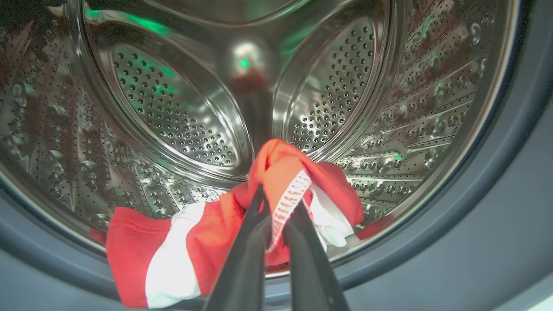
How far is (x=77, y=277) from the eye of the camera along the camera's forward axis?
14.3 centimetres

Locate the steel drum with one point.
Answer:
(172, 112)

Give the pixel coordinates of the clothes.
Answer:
[285,172]

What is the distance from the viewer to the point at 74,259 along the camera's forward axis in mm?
148
